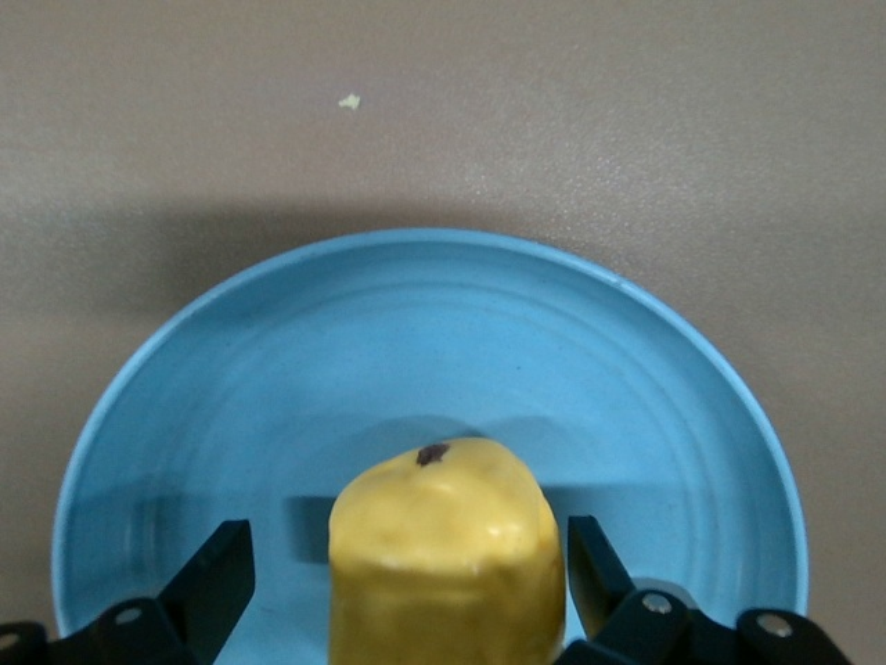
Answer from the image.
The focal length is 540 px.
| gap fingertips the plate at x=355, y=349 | 61 millimetres |
